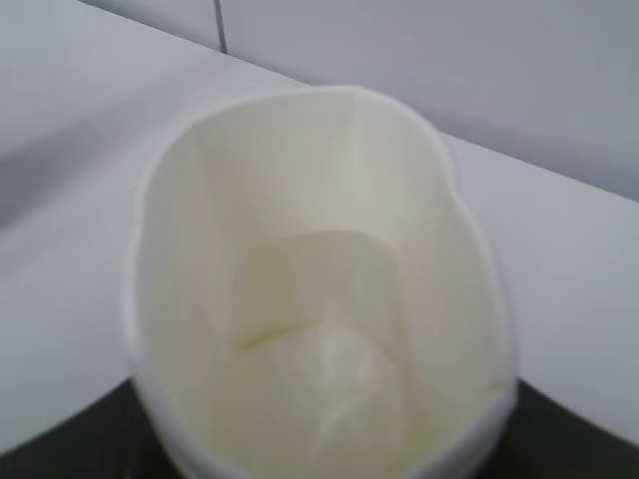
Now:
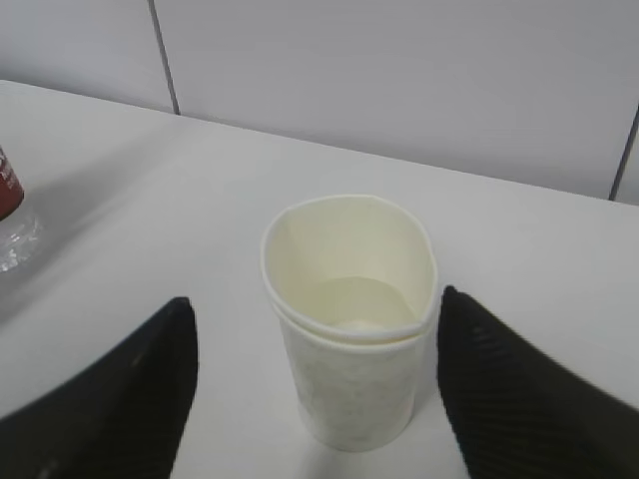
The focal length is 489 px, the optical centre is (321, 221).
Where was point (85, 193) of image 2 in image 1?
[102, 145]
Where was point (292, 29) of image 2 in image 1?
out of view
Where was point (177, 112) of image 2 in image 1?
[223, 49]
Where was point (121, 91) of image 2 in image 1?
[160, 15]
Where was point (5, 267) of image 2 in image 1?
out of view
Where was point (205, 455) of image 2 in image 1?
out of view
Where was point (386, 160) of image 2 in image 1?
[469, 147]
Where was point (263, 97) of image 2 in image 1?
[323, 44]
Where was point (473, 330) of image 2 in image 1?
on the gripper
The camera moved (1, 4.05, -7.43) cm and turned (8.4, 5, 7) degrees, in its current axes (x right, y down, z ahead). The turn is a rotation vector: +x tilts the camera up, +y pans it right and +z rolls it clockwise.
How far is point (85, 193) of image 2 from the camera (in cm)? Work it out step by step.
Same point in image 1: (102, 145)
Lens distortion: small
Without the rotation = (102, 145) rotated by (-8.4, -5, -7) degrees = (47, 246)
Parallax in y = 246 - 193 = 53 px
Pixels from centre = 246 - 221 = 25 px
Depth = (focal length × move down - pixels from centre × move ahead) / parallax = (489 × 4.05 - 25 × (-7.43)) / 53 = (1980.45 - (-185.75)) / 53 = 2166.2 / 53 = 40.9 cm
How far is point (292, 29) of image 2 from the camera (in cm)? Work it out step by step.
Same point in image 1: out of view, so can't triangulate
Depth ≈ 39.8 cm
